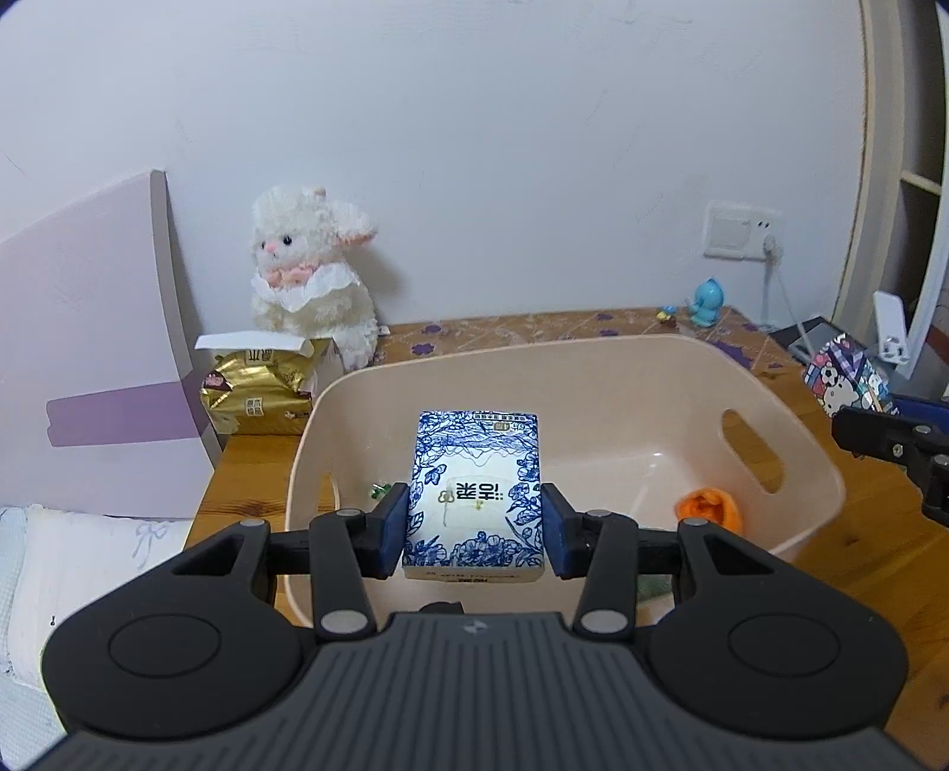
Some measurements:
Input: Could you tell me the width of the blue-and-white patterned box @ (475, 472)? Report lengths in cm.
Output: Probably around 4.3 centimeters.
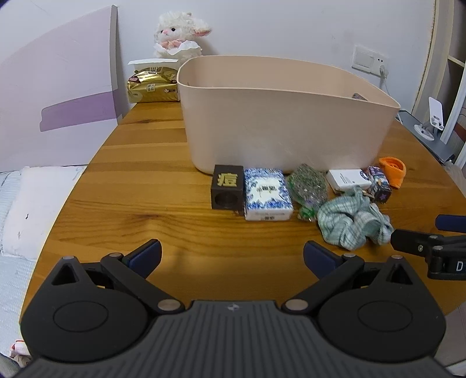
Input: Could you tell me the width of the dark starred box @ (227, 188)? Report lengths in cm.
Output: Probably around 3.3 centimeters.
